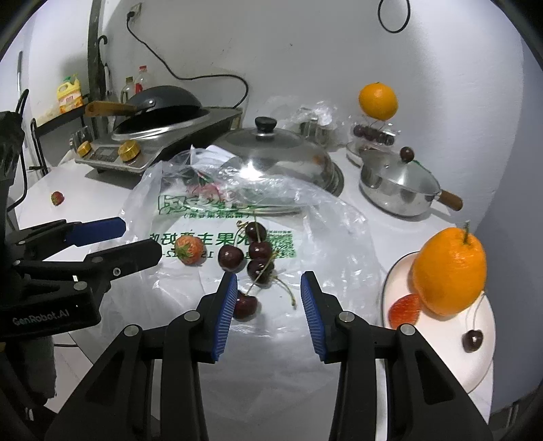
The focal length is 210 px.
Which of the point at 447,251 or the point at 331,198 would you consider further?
the point at 331,198

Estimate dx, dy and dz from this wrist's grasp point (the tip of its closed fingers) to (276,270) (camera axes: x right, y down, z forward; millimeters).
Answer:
(8, 18, 100)

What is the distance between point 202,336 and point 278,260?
177 mm

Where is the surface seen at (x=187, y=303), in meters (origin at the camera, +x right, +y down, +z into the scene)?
(-0.081, 0.082, 0.188)

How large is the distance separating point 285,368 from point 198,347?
11.9cm

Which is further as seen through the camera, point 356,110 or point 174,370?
point 356,110

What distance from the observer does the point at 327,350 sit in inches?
2.51

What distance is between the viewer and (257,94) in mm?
586

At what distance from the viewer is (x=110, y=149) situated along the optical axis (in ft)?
1.100

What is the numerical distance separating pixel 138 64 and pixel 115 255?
1.011 meters

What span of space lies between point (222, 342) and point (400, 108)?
0.673 m

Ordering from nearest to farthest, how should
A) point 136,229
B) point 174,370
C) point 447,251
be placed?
point 174,370
point 447,251
point 136,229

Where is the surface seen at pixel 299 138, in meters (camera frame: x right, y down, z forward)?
(0.062, -0.166, 0.393)

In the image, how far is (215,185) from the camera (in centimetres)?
28.5

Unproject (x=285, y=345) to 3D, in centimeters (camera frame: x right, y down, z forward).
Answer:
(1.5, 10.9, 16.0)

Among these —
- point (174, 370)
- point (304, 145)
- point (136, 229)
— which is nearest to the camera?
point (174, 370)

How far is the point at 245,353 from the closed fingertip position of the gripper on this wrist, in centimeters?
8.4

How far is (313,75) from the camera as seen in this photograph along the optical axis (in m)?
0.496

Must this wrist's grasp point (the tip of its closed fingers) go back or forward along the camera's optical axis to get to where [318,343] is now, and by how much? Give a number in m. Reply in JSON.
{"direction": "back", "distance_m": 0.056}

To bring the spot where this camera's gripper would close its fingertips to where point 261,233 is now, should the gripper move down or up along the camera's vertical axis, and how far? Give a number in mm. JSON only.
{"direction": "up", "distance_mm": 22}

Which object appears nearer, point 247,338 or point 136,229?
point 247,338

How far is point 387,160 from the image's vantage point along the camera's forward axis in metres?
0.326

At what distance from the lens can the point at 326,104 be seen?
452 millimetres

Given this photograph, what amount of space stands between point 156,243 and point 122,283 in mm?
130

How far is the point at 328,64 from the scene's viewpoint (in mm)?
459

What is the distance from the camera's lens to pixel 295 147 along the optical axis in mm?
354

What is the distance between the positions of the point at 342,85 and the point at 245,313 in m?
0.615
